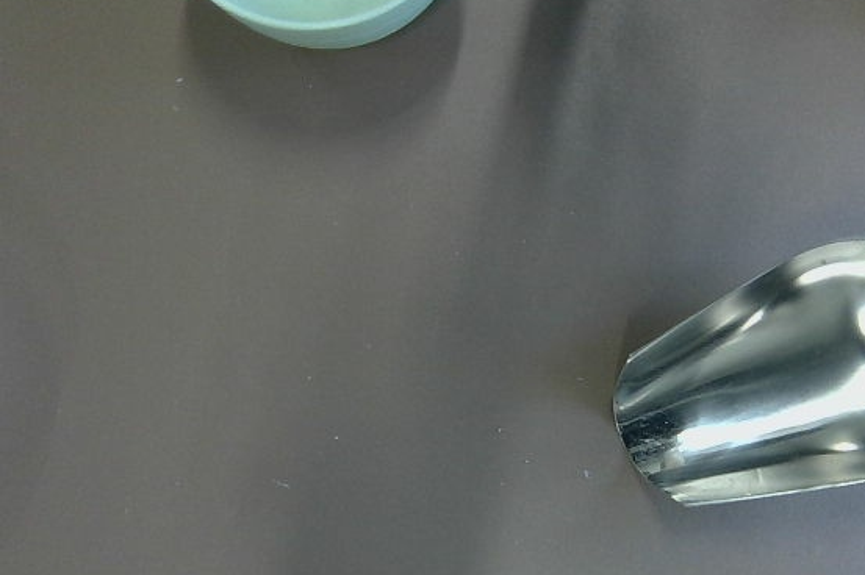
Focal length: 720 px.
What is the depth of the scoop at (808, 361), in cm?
30.2
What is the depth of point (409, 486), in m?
0.328
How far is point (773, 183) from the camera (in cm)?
33.6
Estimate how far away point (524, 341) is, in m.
0.333
